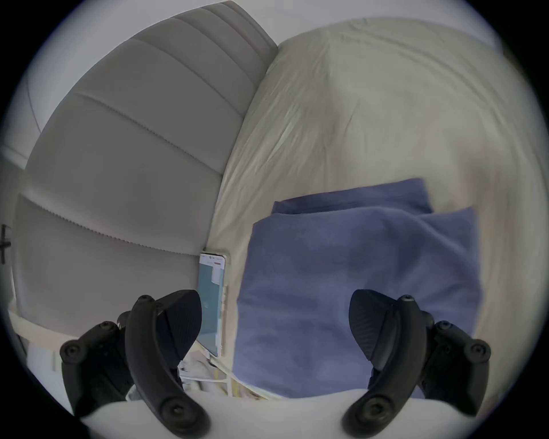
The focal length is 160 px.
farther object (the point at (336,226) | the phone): phone
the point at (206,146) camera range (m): 0.276
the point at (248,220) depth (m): 0.243
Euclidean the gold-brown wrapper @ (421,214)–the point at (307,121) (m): Can't see any gold-brown wrapper
